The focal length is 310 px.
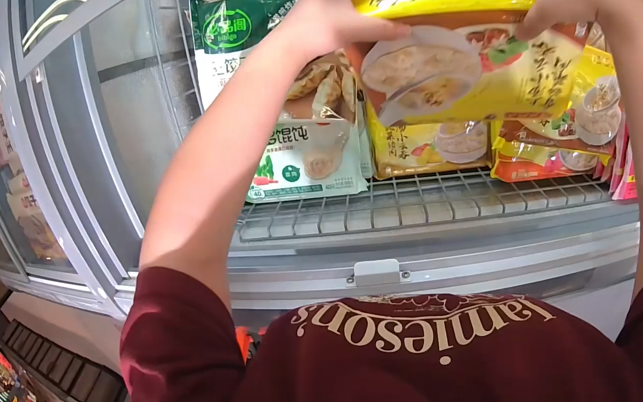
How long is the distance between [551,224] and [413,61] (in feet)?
1.19

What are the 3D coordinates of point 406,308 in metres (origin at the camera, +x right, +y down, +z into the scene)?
(0.061, 0.080, 0.215)

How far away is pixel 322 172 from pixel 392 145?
14.5 cm

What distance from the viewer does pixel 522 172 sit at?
0.48 m

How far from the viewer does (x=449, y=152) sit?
1.917 ft

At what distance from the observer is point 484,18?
0.639 feet

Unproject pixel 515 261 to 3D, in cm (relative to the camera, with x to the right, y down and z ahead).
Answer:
(17.9, 5.8, 24.5)

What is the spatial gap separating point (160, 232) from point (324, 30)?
7.71 inches

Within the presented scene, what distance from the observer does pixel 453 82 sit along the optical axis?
0.27m

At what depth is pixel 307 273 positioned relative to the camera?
0.966ft

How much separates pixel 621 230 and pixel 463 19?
28.6 cm

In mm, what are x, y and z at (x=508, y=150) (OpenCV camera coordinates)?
(334, -92, 484)

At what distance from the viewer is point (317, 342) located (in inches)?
8.14

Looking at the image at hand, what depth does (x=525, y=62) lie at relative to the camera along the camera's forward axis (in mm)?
220

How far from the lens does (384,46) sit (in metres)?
0.25

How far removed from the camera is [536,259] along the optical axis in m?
0.24
